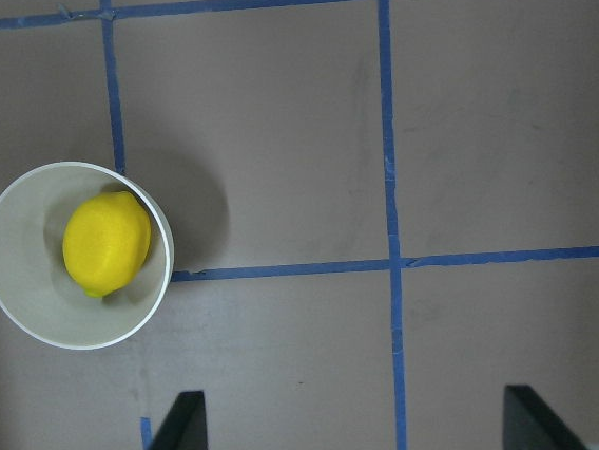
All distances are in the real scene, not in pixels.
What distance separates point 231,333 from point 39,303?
0.17 m

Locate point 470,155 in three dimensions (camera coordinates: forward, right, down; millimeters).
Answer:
(433, 153, -62)

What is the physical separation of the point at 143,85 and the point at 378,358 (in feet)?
1.08

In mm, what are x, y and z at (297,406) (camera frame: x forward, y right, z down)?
(473, -1, 174)

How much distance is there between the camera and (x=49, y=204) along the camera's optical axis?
16.97 inches

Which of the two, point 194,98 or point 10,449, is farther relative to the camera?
point 10,449

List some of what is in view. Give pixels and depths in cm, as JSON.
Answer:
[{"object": "lemon", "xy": [107, 242], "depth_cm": 40.7}, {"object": "bowl", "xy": [39, 311], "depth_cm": 42.1}]

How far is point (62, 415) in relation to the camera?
1.611ft

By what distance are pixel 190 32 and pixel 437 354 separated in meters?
0.37

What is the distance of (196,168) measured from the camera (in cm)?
45.1

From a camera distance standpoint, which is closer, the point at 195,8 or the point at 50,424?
the point at 195,8

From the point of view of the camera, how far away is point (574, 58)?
0.42 metres

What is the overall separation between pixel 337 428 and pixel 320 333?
0.315ft

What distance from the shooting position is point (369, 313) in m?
0.46

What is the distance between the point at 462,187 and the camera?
17.21 inches

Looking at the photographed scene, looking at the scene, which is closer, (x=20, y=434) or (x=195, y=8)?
(x=195, y=8)

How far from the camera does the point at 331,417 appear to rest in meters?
0.47

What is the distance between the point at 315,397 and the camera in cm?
47.1
